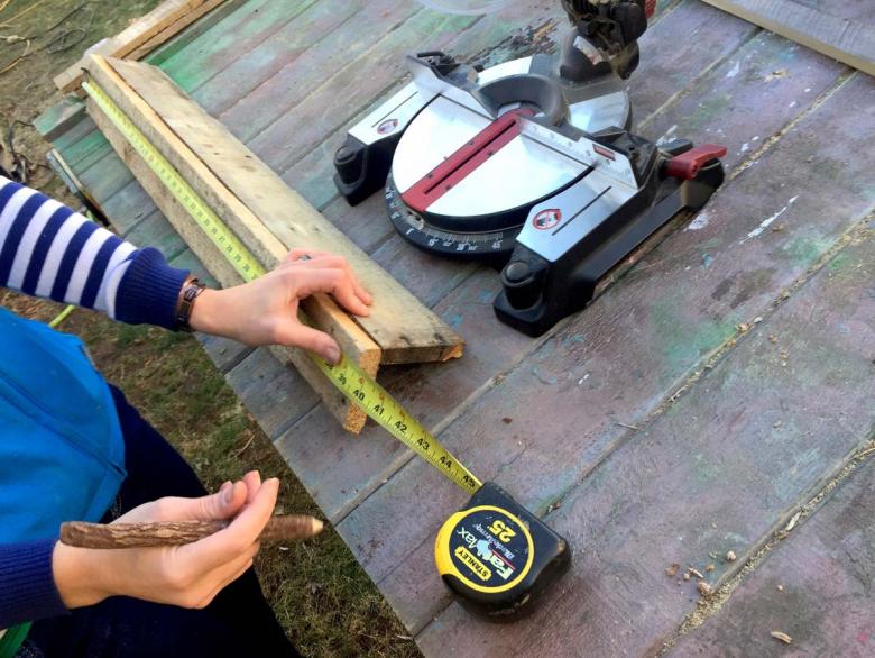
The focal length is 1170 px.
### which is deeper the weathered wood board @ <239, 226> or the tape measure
weathered wood board

